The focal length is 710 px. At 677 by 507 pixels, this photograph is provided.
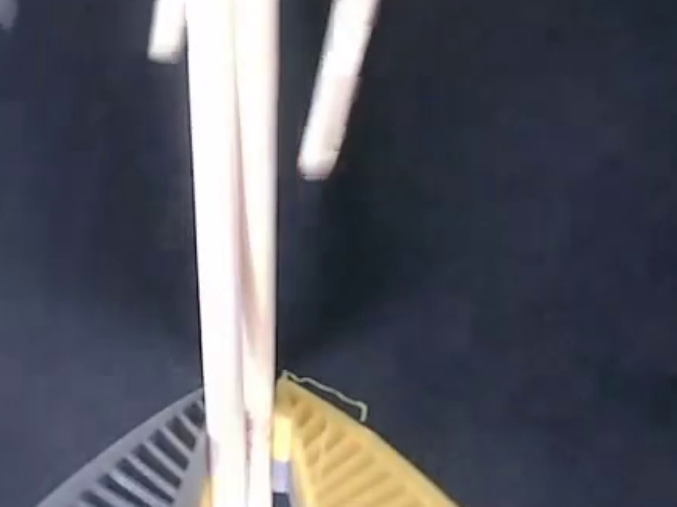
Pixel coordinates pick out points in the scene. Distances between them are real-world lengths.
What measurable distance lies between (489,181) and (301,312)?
0.134 feet

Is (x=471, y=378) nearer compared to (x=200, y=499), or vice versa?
(x=200, y=499)

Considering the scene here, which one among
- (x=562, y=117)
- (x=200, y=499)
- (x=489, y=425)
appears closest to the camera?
(x=200, y=499)

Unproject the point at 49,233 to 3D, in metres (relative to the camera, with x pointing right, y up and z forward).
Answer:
(-0.053, 0.004, 0.127)

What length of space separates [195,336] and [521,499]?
7.6 centimetres

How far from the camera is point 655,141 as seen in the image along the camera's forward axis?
0.401 feet

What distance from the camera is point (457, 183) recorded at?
124mm

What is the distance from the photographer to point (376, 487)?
0.100m

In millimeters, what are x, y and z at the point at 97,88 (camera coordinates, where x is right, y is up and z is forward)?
(-40, 28, 118)

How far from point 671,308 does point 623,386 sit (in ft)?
0.057

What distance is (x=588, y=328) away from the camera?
0.134 metres

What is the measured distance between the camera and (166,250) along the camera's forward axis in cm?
12.9

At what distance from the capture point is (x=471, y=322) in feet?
0.440

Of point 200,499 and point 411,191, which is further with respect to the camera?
point 411,191

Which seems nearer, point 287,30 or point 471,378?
point 287,30

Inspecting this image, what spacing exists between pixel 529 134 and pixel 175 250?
64 millimetres

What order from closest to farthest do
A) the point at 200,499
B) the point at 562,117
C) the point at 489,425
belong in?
the point at 200,499
the point at 562,117
the point at 489,425

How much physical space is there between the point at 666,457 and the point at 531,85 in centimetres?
8.0

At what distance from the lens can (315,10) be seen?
11.4cm

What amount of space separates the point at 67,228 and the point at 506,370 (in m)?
0.086

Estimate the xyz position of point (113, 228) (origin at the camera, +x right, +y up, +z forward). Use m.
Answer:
(-0.041, 0.005, 0.127)

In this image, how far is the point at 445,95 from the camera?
119 millimetres

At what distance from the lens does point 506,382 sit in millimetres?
139
